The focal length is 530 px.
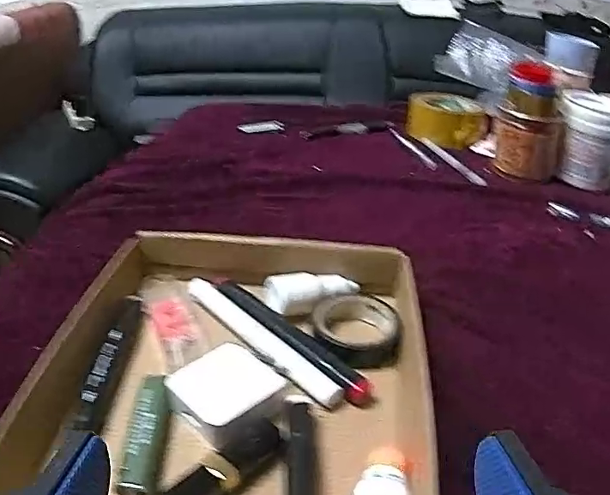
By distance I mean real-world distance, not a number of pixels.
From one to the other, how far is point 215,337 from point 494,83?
1.316 metres

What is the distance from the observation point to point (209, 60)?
153.4 centimetres

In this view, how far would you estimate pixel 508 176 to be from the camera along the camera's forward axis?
58.2 centimetres

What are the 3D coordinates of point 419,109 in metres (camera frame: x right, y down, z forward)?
(0.152, -0.186, 0.678)

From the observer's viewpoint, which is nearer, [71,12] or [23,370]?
[23,370]

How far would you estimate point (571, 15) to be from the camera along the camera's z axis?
1.493m

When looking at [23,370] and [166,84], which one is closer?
[23,370]

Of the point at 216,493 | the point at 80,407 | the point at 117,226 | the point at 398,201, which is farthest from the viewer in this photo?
the point at 398,201

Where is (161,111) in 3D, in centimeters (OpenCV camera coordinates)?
(-43.1, -41.9, 153.2)

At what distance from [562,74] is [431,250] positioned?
1.223ft

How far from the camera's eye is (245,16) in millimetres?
1525

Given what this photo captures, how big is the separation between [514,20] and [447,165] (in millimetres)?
1207

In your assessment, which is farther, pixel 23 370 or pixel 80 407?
pixel 23 370

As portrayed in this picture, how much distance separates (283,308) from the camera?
339 mm

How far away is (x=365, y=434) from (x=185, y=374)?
0.102 m

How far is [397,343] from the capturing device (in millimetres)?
323

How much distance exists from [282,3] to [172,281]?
144.8 cm

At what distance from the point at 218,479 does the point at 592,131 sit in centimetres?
54.4

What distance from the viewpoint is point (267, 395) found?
0.858 ft

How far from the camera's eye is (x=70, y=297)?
1.219 feet

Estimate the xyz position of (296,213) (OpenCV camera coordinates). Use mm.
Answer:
(-8, -32, 496)

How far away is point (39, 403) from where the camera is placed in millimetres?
249

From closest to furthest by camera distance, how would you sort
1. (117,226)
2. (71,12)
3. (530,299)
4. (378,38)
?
(530,299)
(117,226)
(378,38)
(71,12)
